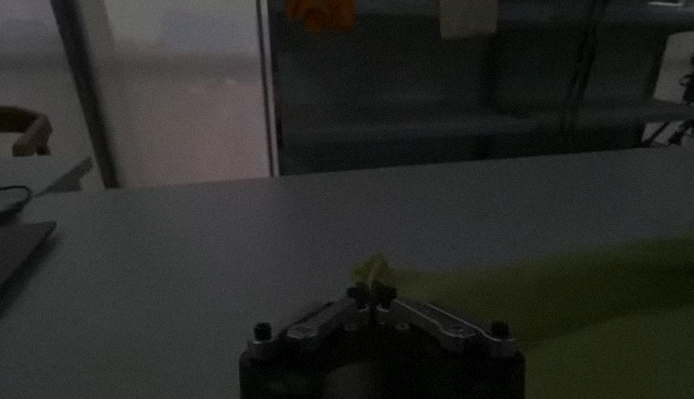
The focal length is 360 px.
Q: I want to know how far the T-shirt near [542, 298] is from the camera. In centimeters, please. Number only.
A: 24.5
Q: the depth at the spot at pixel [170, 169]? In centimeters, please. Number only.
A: 158.9
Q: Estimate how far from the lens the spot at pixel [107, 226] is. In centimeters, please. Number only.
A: 40.1
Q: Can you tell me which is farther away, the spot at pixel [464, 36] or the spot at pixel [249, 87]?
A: spot at pixel [249, 87]
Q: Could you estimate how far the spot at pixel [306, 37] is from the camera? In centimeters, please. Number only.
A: 130.6
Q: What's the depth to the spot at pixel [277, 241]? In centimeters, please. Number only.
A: 37.5
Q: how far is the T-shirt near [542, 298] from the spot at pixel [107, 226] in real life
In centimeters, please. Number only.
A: 43.7
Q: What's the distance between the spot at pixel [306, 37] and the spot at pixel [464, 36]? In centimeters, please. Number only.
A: 56.5
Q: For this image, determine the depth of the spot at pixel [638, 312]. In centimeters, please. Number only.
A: 26.3
